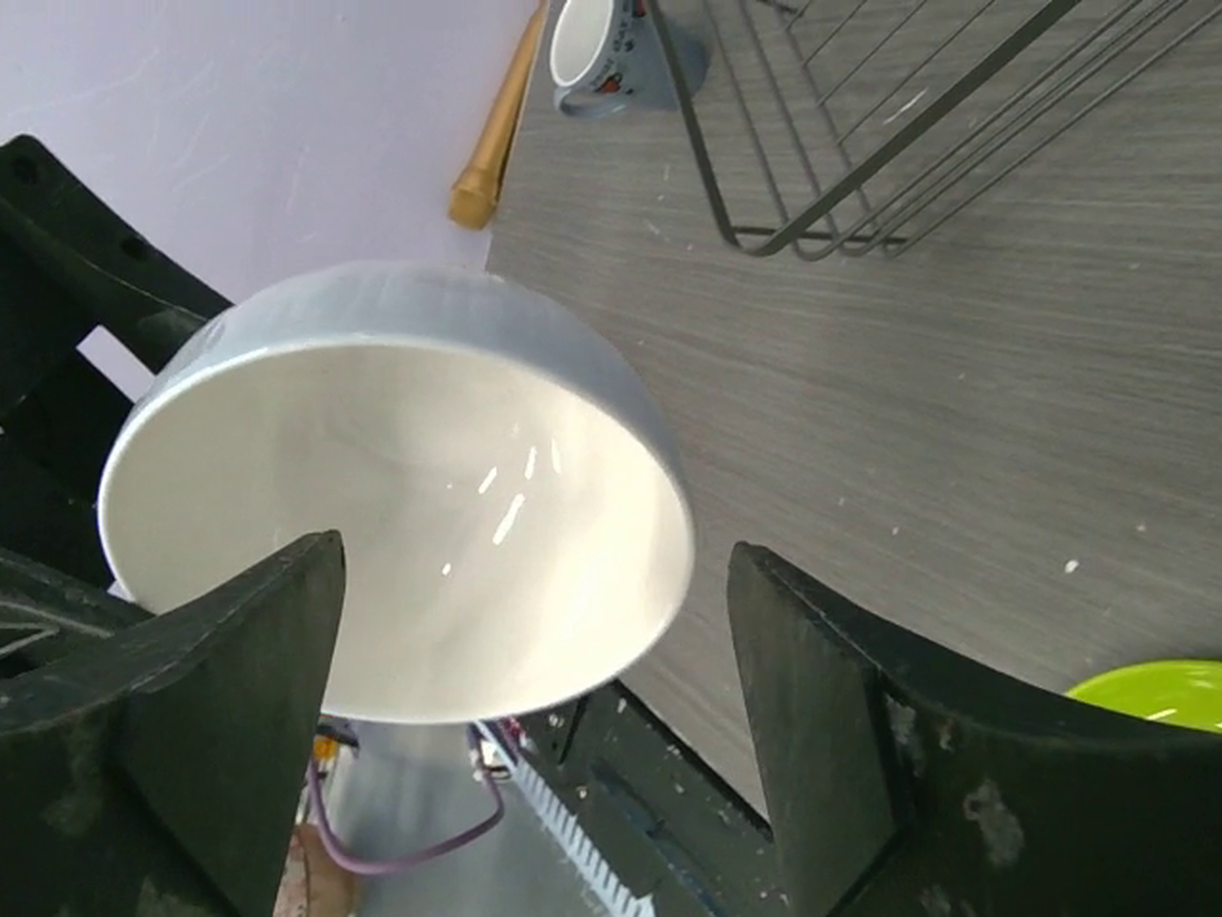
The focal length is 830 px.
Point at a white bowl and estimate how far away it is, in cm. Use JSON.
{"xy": [392, 405], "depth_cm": 18.5}
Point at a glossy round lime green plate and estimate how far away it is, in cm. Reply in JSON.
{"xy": [1186, 692], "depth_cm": 28.0}
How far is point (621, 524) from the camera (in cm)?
17.7
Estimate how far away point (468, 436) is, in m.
0.189
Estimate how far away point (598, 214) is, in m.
0.639
